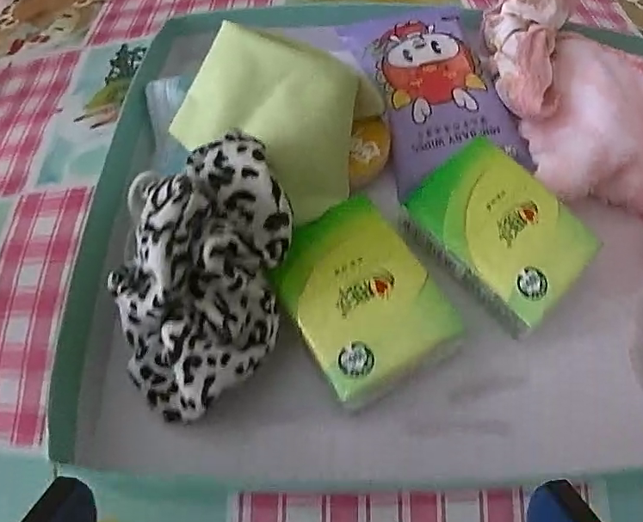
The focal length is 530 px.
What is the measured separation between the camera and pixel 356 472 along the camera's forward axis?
0.16 meters

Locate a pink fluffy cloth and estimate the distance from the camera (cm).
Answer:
(625, 127), 18.8 cm

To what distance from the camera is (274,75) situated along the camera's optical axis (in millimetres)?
191

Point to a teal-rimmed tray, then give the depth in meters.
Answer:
(90,271), 0.186 meters

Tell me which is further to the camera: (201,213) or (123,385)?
(123,385)

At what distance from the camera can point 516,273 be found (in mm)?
172

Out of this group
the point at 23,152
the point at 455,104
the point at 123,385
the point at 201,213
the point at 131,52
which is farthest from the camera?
the point at 131,52

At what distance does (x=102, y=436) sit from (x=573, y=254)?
0.594 ft

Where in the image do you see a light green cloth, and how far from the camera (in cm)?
(272, 101), 19.1 cm

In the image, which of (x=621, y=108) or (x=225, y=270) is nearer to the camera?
(x=225, y=270)

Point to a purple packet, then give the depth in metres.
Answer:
(427, 92), 0.221 metres

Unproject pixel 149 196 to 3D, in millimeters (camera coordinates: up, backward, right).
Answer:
(22, -165, -56)

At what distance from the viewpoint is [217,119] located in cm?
19.6

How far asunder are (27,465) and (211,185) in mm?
128

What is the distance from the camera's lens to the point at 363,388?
15.6cm

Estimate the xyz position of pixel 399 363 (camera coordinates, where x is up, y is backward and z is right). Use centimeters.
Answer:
(-3.1, -15.8, 2.4)

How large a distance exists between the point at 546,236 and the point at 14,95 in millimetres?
317

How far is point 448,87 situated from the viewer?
0.22m

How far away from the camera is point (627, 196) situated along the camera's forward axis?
0.660 ft

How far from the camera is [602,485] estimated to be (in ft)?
0.51

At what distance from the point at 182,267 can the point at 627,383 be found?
16.5 cm
